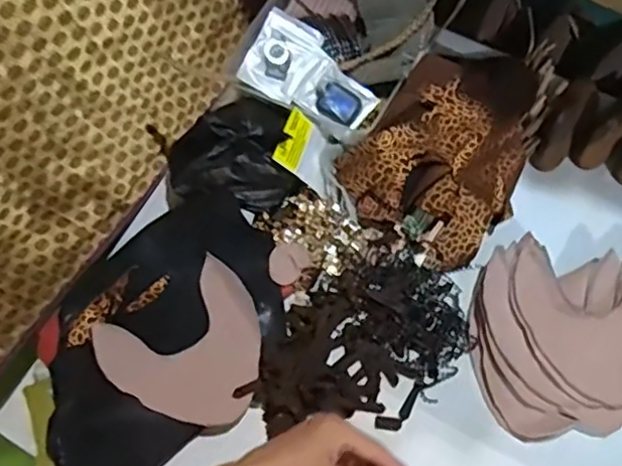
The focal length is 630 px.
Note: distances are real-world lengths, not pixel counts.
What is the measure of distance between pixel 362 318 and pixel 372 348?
35 mm

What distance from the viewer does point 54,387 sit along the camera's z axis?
2.195 feet

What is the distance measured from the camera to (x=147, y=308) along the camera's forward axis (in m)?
0.71

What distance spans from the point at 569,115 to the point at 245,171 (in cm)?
38.7

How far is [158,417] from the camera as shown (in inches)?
25.57

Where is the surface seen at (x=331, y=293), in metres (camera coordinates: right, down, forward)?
(0.023, 0.068, 0.701)

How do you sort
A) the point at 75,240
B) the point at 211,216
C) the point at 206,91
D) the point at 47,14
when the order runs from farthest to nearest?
the point at 206,91
the point at 75,240
the point at 211,216
the point at 47,14

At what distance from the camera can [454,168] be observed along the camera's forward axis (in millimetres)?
682

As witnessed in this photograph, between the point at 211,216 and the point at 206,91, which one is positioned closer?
the point at 211,216

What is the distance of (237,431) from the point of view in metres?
0.65

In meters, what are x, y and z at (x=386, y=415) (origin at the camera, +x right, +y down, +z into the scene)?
(0.080, 0.192, 0.651)

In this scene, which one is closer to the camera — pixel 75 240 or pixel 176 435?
pixel 176 435

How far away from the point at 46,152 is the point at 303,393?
387 millimetres

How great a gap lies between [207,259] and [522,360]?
14.15 inches

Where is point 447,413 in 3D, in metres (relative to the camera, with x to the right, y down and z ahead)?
(0.144, 0.190, 0.648)

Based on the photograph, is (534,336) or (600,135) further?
(600,135)

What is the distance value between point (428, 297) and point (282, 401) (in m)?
0.20

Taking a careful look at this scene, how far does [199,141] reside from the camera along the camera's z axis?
2.335 ft

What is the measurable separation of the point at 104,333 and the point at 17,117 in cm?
23.5

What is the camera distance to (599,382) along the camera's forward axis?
0.62m

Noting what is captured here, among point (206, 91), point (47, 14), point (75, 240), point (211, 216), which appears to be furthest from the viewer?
point (206, 91)

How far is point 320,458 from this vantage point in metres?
0.48

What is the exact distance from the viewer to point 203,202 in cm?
70.6
